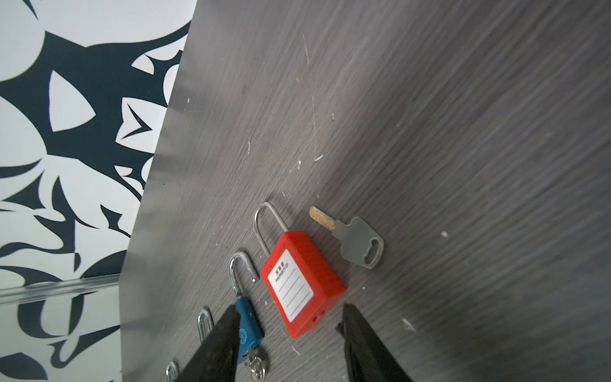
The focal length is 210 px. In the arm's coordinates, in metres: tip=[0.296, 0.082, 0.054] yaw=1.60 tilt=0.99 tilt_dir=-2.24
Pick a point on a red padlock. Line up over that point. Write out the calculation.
Red padlock: at (306, 288)
Going straight down, the gripper lands at: (325, 301)
Error right in the picture ≈ -0.013 m
Error up in the picture ≈ 0.003 m
Picture right, in the arm's axes = (cos(yaw), sin(yaw)) = (cos(1.60), sin(1.60)) = (-0.029, 1.000)
Picture up, in the arm's axes = (-sin(yaw), cos(yaw)) = (-1.000, -0.029)
Move = error right * picture right + error up * picture up = -0.013 * (-0.029, 1.000) + 0.003 * (-1.000, -0.029) = (-0.003, -0.013) m
New position = tip + move = (0.296, 0.082) + (-0.003, -0.013) = (0.293, 0.069) m
Distance to move = sqrt((-0.003)^2 + (-0.013)^2) = 0.013 m
Lined up already (within 0.02 m)? 0.013 < 0.02, so yes
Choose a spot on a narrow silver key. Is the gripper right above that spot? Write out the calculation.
Narrow silver key: at (361, 242)
Going straight down, the gripper lands at: (325, 301)
Error right in the picture ≈ 0.010 m
Error up in the picture ≈ 0.028 m
Picture right, in the arm's axes = (cos(yaw), sin(yaw)) = (cos(1.60), sin(1.60)) = (-0.029, 1.000)
Picture up, in the arm's axes = (-sin(yaw), cos(yaw)) = (-1.000, -0.029)
Move = error right * picture right + error up * picture up = 0.010 * (-0.029, 1.000) + 0.028 * (-1.000, -0.029) = (-0.028, 0.009) m
New position = tip + move = (0.296, 0.082) + (-0.028, 0.009) = (0.268, 0.091) m
Distance to move = sqrt((-0.028)^2 + 0.009^2) = 0.029 m
Lined up (within 0.02 m)? 0.029 >= 0.02, so no
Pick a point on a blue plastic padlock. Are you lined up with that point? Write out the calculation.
Blue plastic padlock: at (251, 336)
Going straight down, the gripper lands at: (325, 301)
Error right in the picture ≈ -0.077 m
Error up in the picture ≈ -0.045 m
Picture right, in the arm's axes = (cos(yaw), sin(yaw)) = (cos(1.60), sin(1.60)) = (-0.029, 1.000)
Picture up, in the arm's axes = (-sin(yaw), cos(yaw)) = (-1.000, -0.029)
Move = error right * picture right + error up * picture up = -0.077 * (-0.029, 1.000) + (-0.045) * (-1.000, -0.029) = (0.047, -0.076) m
New position = tip + move = (0.296, 0.082) + (0.047, -0.076) = (0.343, 0.006) m
Distance to move = sqrt(0.047^2 + (-0.076)^2) = 0.089 m
Lined up (within 0.02 m)? 0.089 >= 0.02, so no
